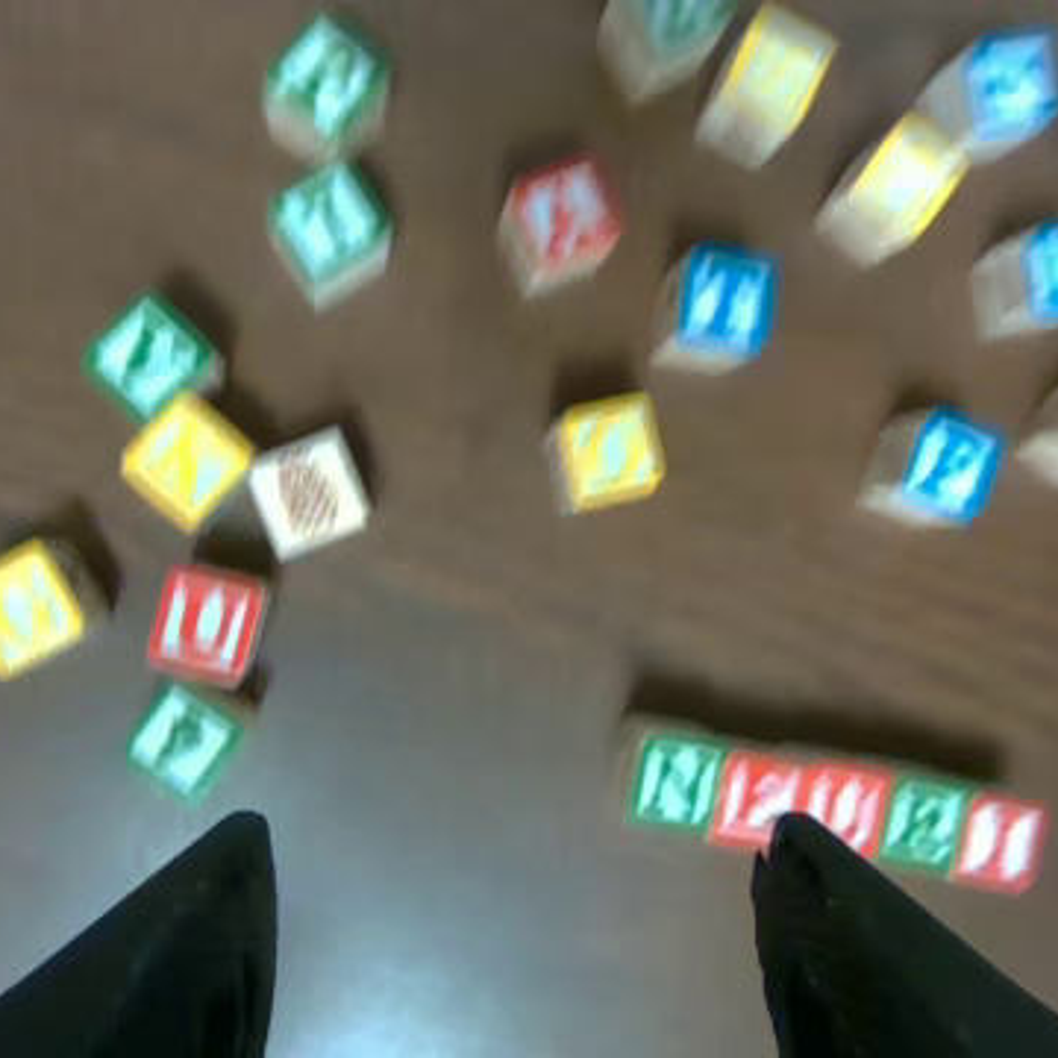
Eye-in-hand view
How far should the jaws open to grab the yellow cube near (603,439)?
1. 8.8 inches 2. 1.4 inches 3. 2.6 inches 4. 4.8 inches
2
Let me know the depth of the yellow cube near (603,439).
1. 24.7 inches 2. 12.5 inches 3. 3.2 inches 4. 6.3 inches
2
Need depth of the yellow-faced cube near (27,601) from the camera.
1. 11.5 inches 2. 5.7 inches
1
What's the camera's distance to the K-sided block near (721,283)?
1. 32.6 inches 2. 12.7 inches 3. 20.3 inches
2
